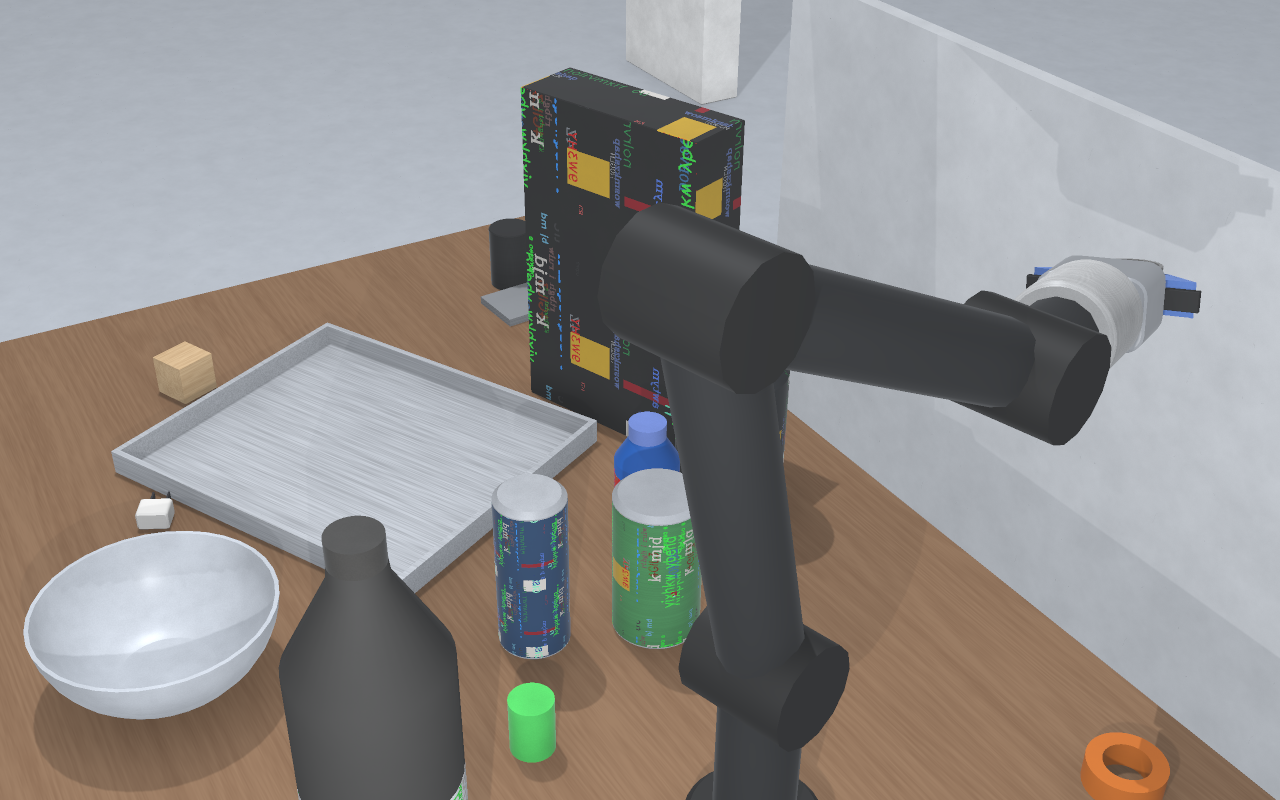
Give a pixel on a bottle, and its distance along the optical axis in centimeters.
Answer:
(371, 682), 70.6 centimeters

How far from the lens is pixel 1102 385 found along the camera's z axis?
33.13 inches

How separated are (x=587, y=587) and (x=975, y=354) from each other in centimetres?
47.3

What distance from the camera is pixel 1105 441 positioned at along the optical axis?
60.24 inches

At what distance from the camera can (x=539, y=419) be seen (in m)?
1.346

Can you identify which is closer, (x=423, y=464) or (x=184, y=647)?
(x=184, y=647)

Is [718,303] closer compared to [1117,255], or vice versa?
[718,303]

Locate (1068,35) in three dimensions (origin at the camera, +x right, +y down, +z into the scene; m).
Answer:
(1.272, -1.082, 4.409)

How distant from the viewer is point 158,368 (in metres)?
1.371

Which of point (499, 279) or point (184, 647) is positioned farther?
point (499, 279)

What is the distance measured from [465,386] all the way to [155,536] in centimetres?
36.0

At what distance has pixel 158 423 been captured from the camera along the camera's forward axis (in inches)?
51.31

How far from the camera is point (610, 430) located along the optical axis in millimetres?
1340

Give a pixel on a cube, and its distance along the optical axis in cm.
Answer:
(185, 372), 135.7 cm

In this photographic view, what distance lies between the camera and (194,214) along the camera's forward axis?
3320mm

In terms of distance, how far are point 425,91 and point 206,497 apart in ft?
9.545

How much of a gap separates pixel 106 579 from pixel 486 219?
2.284 m

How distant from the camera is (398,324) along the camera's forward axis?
1.499 metres

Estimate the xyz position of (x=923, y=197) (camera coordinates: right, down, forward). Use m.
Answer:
(0.320, -0.228, 1.676)
